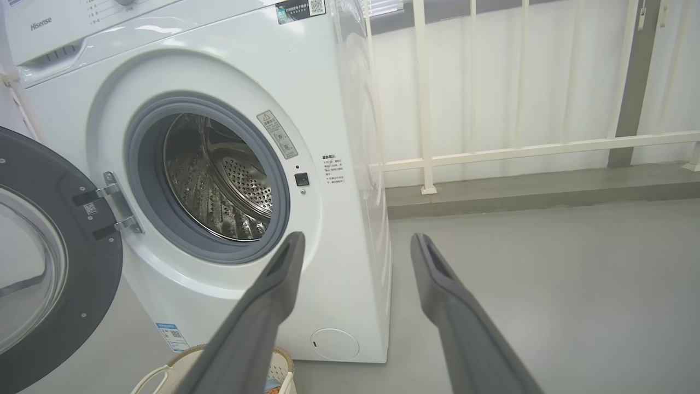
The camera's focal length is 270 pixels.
the control panel at (65, 32) depth (from camera): 16 inches
estimated depth of the white railing at (520, 150): 43 inches
the point at (212, 81) distance from viewpoint: 16 inches
greater camera distance (the point at (324, 41), the point at (193, 250)): the point at (193, 250)
the point at (347, 358) vs the point at (577, 197) farther: the point at (577, 197)
